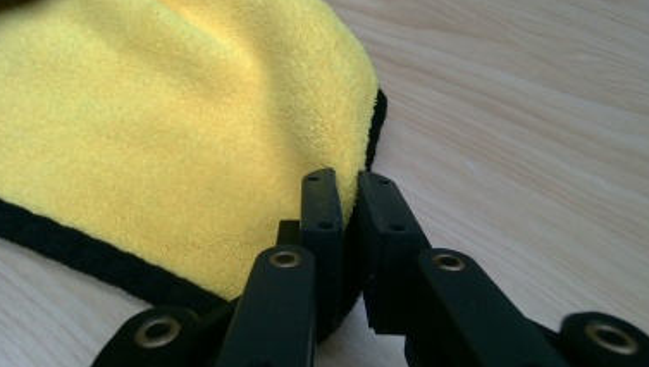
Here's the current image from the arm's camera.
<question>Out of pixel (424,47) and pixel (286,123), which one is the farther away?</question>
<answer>pixel (424,47)</answer>
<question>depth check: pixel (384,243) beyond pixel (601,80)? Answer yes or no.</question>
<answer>no</answer>
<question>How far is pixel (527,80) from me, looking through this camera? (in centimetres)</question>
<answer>17.9</answer>
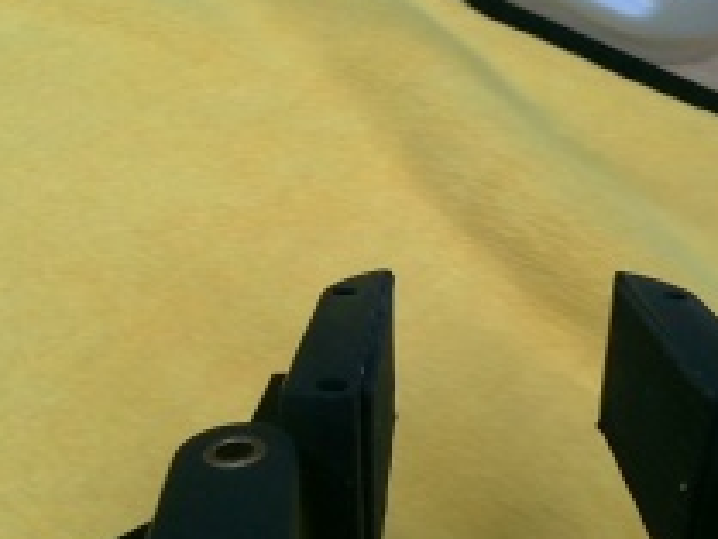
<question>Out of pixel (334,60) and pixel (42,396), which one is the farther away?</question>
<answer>pixel (334,60)</answer>
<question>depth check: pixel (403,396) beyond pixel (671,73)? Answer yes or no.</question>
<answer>no</answer>
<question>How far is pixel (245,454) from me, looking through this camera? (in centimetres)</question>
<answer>7.1</answer>
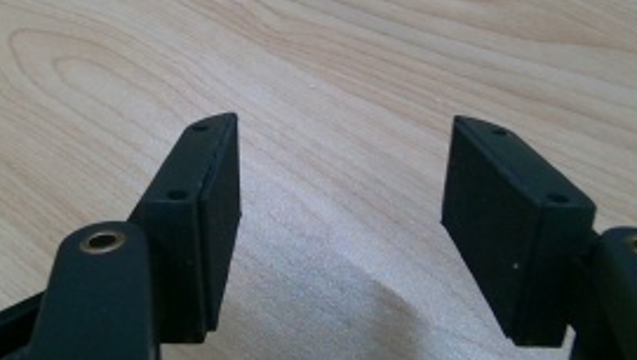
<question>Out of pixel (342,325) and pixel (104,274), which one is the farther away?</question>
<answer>pixel (342,325)</answer>
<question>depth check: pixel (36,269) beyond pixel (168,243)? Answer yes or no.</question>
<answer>yes</answer>
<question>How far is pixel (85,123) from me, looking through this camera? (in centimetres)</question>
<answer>14.2</answer>
